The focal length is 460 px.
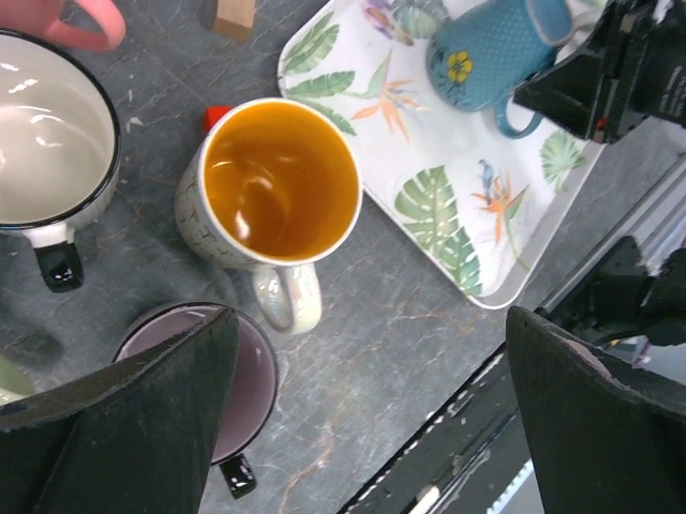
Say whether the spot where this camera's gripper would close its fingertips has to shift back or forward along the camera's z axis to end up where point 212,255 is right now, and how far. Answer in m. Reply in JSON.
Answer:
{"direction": "forward", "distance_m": 0.148}

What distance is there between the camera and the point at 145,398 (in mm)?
92

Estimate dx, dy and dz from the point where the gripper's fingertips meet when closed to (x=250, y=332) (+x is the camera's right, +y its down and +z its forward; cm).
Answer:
(-6.1, 2.3, 11.6)

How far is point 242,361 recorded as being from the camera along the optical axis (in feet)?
0.89

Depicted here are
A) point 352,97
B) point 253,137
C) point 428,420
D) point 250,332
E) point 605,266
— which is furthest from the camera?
point 605,266

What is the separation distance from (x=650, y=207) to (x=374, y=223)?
0.41 metres

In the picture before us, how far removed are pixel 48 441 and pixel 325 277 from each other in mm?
313

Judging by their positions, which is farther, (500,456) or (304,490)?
(500,456)

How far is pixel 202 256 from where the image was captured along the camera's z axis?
0.32 metres

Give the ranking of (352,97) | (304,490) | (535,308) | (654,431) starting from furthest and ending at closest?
1. (535,308)
2. (352,97)
3. (304,490)
4. (654,431)

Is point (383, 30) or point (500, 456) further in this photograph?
point (500, 456)

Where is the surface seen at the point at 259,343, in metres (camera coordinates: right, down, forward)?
(-0.047, 0.049, 0.267)

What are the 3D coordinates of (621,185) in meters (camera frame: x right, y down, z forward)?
(0.346, -0.089, 0.550)

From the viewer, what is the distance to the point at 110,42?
0.25 metres

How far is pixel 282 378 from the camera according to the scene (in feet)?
1.18

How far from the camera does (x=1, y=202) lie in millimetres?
286

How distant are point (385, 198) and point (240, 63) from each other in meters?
0.15

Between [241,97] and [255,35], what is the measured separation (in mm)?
52

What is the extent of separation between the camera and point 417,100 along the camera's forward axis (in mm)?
414

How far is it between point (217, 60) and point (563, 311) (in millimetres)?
416

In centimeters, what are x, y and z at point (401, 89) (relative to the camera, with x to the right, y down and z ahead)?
(5.2, -14.9, 40.8)

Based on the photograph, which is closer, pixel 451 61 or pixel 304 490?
pixel 304 490

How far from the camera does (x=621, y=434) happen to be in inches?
2.98

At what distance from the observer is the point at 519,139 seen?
466mm

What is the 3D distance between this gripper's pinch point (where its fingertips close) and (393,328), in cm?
26.0

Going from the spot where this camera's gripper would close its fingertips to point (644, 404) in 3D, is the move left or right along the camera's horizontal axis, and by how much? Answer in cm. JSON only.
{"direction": "right", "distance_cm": 3.9}

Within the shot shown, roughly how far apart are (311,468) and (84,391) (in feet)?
1.03
